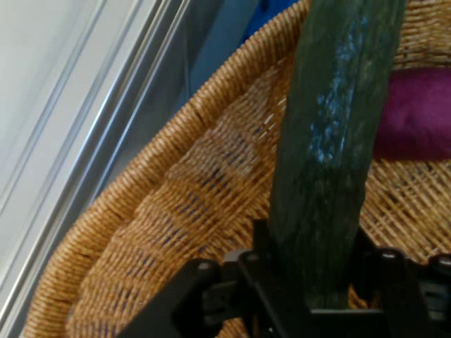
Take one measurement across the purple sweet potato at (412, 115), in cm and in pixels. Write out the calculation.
True size ≈ 4.5 cm
Edges: (412, 69), (412, 159)
Size in the image = 159 − 69 = 90 px
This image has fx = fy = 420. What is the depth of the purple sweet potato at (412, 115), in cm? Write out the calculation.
Depth = focal length × true size ÷ size in the image = 420 × 4.5 ÷ 90 = 21.0 cm
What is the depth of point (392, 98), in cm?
20.6
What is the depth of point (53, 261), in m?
0.218
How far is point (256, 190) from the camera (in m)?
0.255
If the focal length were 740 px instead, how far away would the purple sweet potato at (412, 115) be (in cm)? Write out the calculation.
Depth = focal length × true size ÷ size in the image = 740 × 4.5 ÷ 90 = 37.0 cm
